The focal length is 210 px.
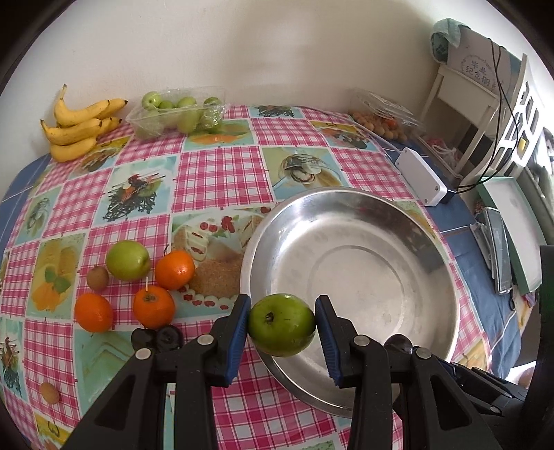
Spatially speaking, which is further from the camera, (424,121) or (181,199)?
(424,121)

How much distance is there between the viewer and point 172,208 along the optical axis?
0.22 m

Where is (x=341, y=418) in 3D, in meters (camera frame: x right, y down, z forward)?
(0.052, 0.148, 0.130)

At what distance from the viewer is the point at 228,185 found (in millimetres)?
258

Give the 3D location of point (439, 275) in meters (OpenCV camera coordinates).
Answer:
(0.187, 0.037, 0.197)

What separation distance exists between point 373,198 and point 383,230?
1.65 inches

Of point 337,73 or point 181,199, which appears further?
point 337,73

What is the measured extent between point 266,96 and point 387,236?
0.40 meters

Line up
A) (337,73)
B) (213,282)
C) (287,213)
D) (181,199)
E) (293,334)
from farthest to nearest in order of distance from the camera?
(337,73), (181,199), (287,213), (213,282), (293,334)

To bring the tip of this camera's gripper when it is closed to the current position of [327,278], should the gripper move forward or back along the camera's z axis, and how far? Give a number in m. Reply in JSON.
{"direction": "forward", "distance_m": 0.075}

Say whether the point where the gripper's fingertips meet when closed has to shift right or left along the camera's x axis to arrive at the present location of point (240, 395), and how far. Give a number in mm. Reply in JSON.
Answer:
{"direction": "left", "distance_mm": 32}

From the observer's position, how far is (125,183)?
237 mm

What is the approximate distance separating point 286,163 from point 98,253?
27.8 cm

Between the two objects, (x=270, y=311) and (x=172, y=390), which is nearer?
(x=270, y=311)

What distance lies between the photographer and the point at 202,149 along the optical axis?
0.952ft

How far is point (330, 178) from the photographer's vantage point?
0.29 m

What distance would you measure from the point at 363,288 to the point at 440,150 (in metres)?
0.55

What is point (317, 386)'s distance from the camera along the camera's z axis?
13.5 cm

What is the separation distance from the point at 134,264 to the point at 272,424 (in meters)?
0.18

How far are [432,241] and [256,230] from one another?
0.679 ft

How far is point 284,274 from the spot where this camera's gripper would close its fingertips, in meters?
0.07

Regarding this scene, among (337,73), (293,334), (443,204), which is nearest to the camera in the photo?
(293,334)

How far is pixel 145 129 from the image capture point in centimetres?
26.7

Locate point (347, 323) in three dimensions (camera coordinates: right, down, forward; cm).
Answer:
(3.0, 3.6, 8.7)

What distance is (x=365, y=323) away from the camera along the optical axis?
183 millimetres

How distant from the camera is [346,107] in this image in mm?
452

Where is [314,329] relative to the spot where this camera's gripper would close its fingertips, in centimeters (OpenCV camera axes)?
(1.8, 0.9, -2.7)
